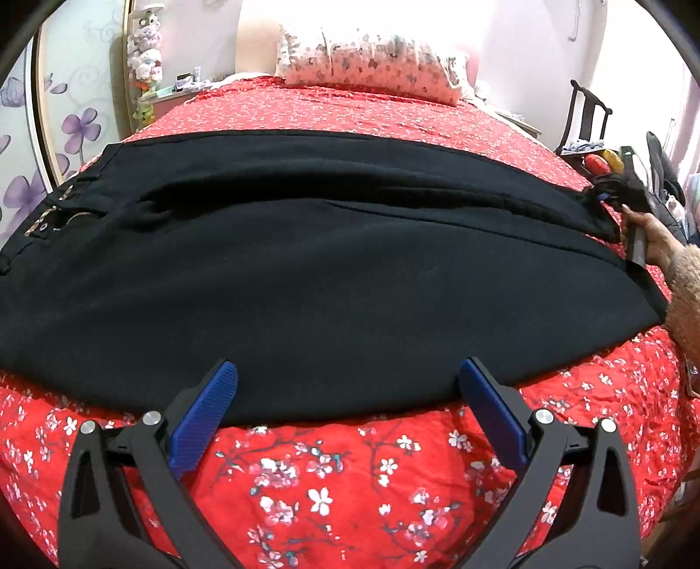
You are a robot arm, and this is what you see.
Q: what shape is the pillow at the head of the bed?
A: it's a long rectangle.
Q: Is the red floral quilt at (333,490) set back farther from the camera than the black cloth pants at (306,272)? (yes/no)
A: no
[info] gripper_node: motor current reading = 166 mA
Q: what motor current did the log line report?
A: the log reports a motor current of 166 mA.
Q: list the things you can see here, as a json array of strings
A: ["black pants", "red floral bed cover", "pillow", "headboard", "dark wooden chair", "stack of plush toys", "panel with purple flowers", "hand holding a dark device", "gripper fingers"]
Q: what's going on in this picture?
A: a pair of black pants is laid out on a bed with a floral cover, with gripper fingers in the foreground and someone's hand holding a dark device at the right.
